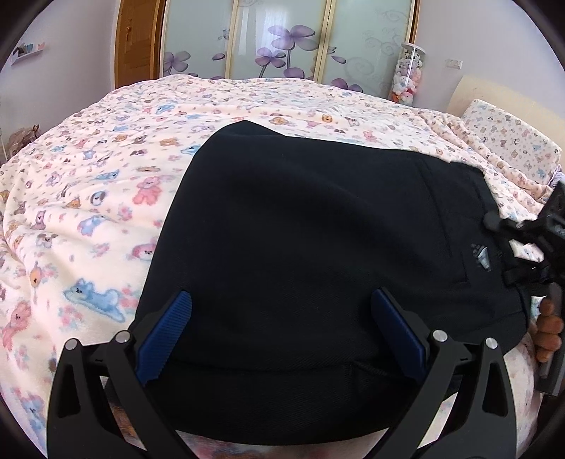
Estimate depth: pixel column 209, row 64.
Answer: 152.8 cm
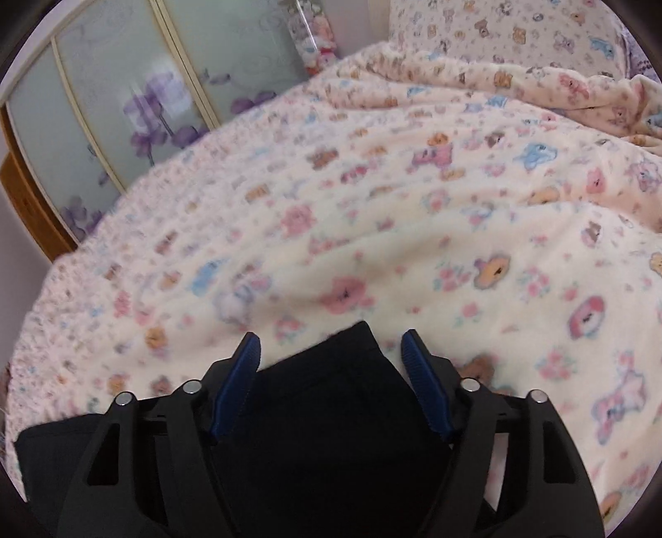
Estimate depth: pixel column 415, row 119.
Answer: 27.3 cm
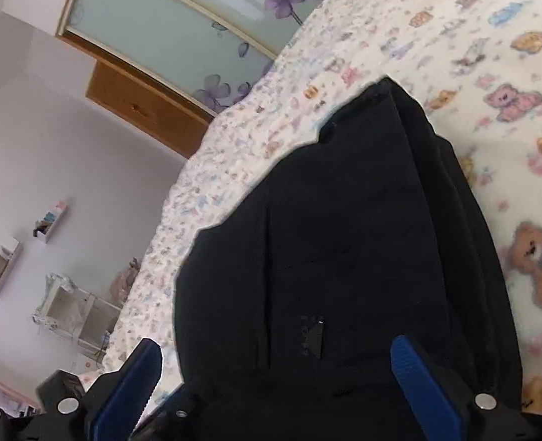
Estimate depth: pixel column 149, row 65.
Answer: 216.9 cm
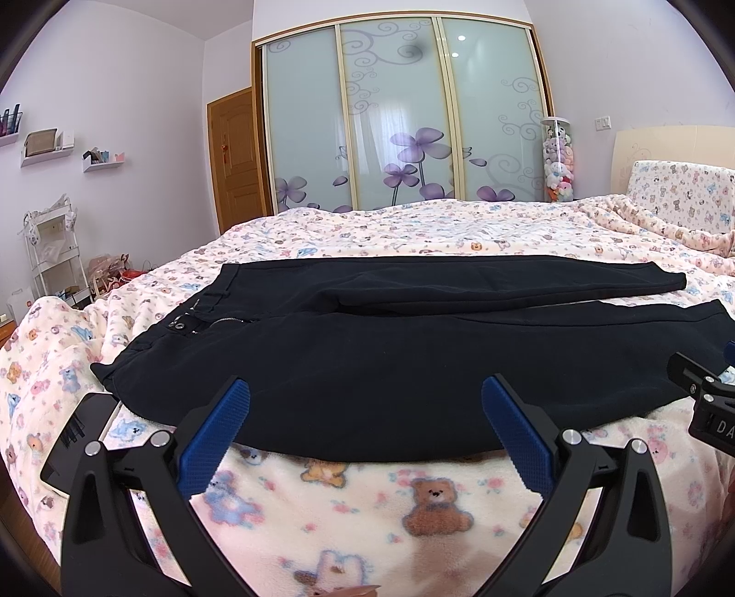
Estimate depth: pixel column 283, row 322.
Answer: 29.9 cm
